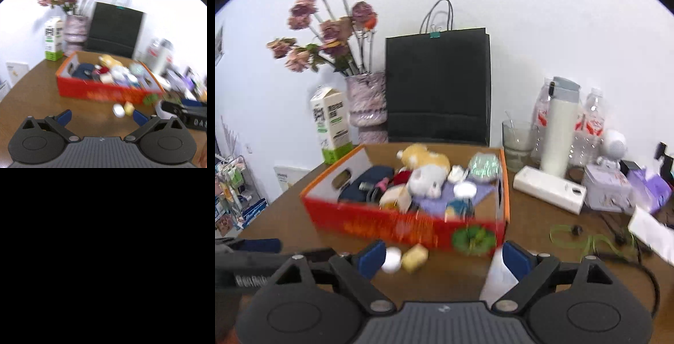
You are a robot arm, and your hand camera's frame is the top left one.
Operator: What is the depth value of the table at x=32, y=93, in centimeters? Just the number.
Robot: 25.2
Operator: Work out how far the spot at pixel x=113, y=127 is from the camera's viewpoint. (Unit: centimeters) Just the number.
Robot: 22.3
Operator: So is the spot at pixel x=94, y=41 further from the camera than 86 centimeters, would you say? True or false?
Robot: False
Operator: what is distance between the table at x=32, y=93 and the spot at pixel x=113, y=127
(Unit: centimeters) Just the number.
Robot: 26.6
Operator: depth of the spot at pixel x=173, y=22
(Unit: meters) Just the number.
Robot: 0.386
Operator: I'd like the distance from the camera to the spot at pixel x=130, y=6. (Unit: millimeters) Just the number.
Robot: 388
